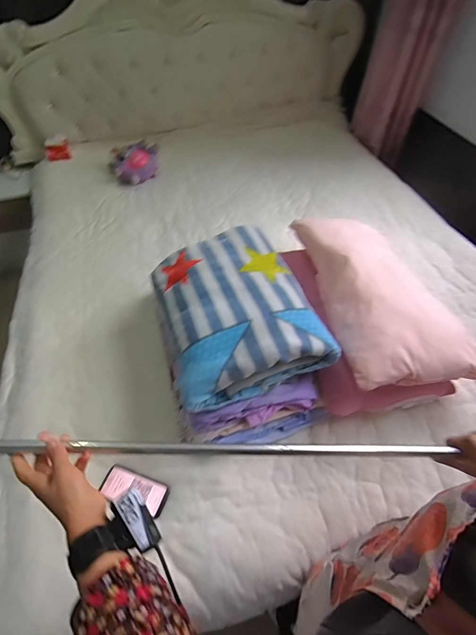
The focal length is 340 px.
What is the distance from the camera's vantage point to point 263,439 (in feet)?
2.77

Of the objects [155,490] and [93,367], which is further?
[93,367]

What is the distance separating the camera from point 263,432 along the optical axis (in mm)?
849

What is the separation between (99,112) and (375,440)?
67.34 inches

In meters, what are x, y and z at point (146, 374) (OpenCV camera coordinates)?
(-0.283, 0.178, 1.046)

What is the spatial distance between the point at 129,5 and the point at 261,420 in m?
1.69

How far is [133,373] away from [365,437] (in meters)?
0.68

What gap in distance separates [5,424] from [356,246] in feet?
3.62

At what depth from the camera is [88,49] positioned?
134.7 cm

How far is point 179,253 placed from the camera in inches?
37.79

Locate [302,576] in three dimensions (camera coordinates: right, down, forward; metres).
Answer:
(0.144, 0.573, 0.747)

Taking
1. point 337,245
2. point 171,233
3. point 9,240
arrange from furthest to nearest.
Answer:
1. point 9,240
2. point 171,233
3. point 337,245

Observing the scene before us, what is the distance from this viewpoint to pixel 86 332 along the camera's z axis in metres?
1.09

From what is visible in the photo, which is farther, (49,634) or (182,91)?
(182,91)

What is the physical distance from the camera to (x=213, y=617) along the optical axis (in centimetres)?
70.5

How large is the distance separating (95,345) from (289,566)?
2.605 ft

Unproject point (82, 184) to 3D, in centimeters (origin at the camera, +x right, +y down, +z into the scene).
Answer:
(-69.3, -59.2, 150.8)

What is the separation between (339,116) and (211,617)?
1.85 metres

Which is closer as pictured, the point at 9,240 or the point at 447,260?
the point at 447,260

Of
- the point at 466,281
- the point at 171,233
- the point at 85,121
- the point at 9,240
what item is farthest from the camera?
the point at 9,240

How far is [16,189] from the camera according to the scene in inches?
65.11

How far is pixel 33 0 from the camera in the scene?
1.33 metres

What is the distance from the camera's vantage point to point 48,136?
1581mm
